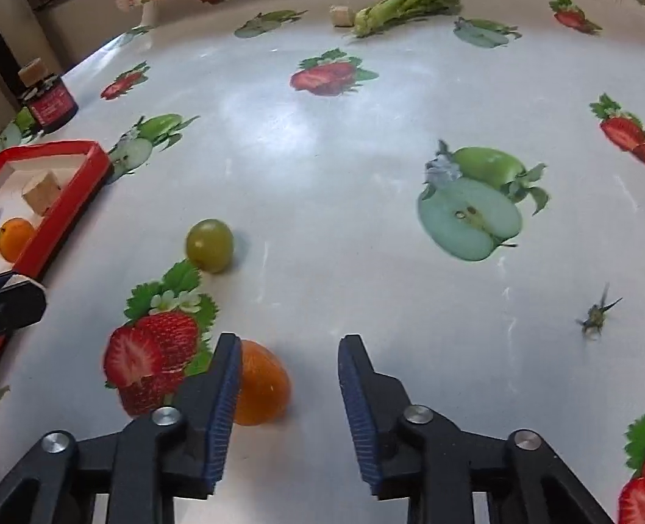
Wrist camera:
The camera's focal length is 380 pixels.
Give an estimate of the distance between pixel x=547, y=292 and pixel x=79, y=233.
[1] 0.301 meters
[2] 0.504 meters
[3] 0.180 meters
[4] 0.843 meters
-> 1
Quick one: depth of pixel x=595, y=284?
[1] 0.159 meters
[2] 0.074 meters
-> 1
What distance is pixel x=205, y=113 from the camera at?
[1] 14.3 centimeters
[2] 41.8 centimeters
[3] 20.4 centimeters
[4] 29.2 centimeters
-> 4
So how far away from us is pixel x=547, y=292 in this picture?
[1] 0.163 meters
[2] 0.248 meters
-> 1
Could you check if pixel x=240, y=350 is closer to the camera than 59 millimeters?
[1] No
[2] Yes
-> 1
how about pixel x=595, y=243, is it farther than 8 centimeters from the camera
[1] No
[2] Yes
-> 2
